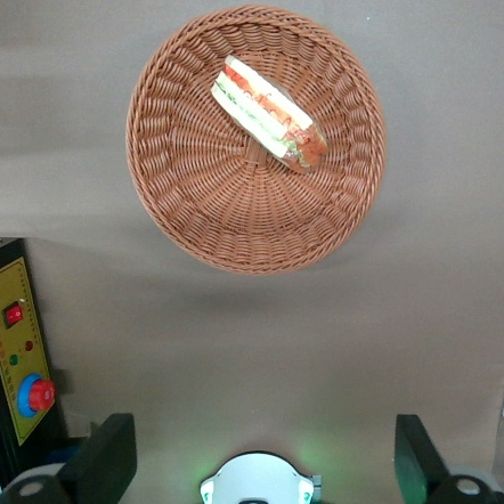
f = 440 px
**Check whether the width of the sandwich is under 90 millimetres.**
Yes.

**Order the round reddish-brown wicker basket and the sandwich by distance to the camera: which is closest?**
The sandwich.

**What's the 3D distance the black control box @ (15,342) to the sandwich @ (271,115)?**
429 millimetres.

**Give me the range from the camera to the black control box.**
556 millimetres.

